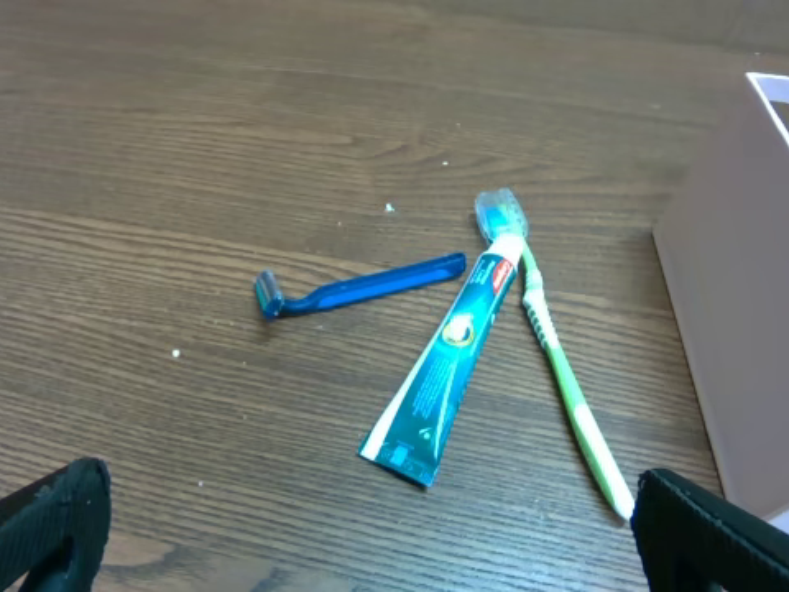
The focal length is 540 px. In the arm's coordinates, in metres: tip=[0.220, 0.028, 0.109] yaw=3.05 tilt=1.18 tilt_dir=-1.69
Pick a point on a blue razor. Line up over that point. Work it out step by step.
Blue razor: pixel (380, 285)
Going straight down, the gripper lands: below the image
Gap right in the image ~ 0.009 m
Gap up in the image ~ 0.155 m
Image right, in the arm's axes = (cos(yaw), sin(yaw)) = (cos(3.05), sin(3.05)) = (-0.996, 0.091)
Image up, in the arm's axes = (-sin(yaw), cos(yaw)) = (-0.091, -0.996)
Move = gap right * image right + gap up * image up = 0.009 * (-0.996, 0.091) + 0.155 * (-0.091, -0.996) = (-0.023, -0.154) m
Goal = tip + move = (0.220, 0.028) + (-0.023, -0.154) = (0.197, -0.126) m
Distance to move = sqrt((-0.023)**2 + (-0.154)**2) = 0.156 m
Already lined up (within 0.02 m)? 0.156 >= 0.02, so no
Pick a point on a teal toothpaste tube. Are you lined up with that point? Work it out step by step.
Teal toothpaste tube: pixel (405, 441)
Going straight down, the gripper lands: below the image
Gap right in the image ~ 0.020 m
Gap up in the image ~ 0.066 m
Image right, in the arm's axes = (cos(yaw), sin(yaw)) = (cos(3.05), sin(3.05)) = (-0.996, 0.091)
Image up, in the arm's axes = (-sin(yaw), cos(yaw)) = (-0.091, -0.996)
Move = gap right * image right + gap up * image up = 0.020 * (-0.996, 0.091) + 0.066 * (-0.091, -0.996) = (-0.026, -0.064) m
Goal = tip + move = (0.220, 0.028) + (-0.026, -0.064) = (0.194, -0.036) m
Distance to move = sqrt((-0.026)**2 + (-0.064)**2) = 0.069 m
Lined up (within 0.02 m)? 0.069 >= 0.02, so no
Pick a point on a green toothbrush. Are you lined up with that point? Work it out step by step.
Green toothbrush: pixel (500, 214)
Going straight down, the gripper lands: below the image
Gap right in the image ~ 0.079 m
Gap up in the image ~ 0.205 m
Image right, in the arm's axes = (cos(yaw), sin(yaw)) = (cos(3.05), sin(3.05)) = (-0.996, 0.091)
Image up, in the arm's axes = (-sin(yaw), cos(yaw)) = (-0.091, -0.996)
Move = gap right * image right + gap up * image up = 0.079 * (-0.996, 0.091) + 0.205 * (-0.091, -0.996) = (-0.097, -0.197) m
Goal = tip + move = (0.220, 0.028) + (-0.097, -0.197) = (0.123, -0.169) m
Distance to move = sqrt((-0.097)**2 + (-0.197)**2) = 0.220 m
Lined up (within 0.02 m)? 0.220 >= 0.02, so no
